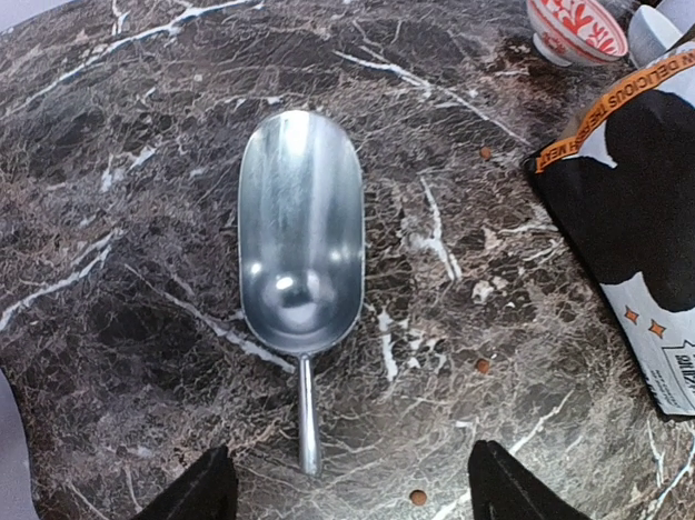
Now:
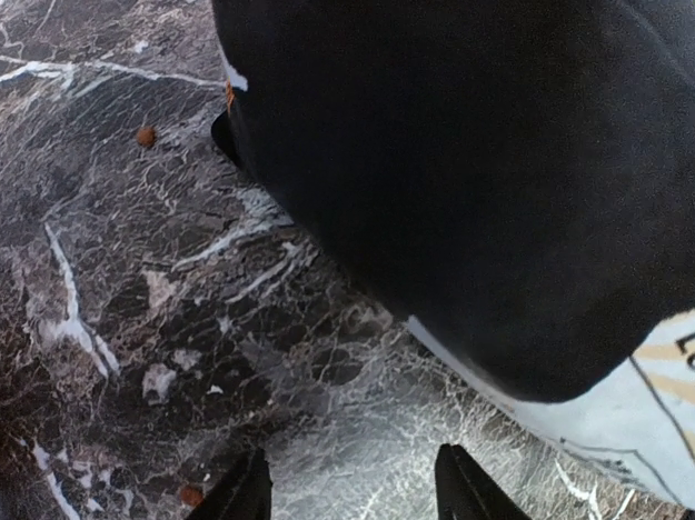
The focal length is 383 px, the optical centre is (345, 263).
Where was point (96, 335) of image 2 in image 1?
[450, 253]
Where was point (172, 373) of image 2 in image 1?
[491, 288]
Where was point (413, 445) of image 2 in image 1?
[589, 370]
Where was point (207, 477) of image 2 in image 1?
[494, 356]
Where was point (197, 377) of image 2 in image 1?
[503, 294]
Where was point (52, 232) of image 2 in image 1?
[426, 184]
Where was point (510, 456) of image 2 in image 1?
[628, 401]
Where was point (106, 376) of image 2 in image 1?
[452, 279]
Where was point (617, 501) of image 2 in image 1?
[673, 475]
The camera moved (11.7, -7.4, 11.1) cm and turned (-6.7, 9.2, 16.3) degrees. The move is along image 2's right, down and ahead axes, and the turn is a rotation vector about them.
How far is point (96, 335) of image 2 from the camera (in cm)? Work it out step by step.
In image 1: (450, 253)
Lens distortion: too large to triangulate
Depth ≈ 12.5 cm
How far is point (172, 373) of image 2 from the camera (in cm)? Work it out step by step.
In image 1: (491, 288)
Lens distortion: too large to triangulate
Depth ≈ 13.0 cm
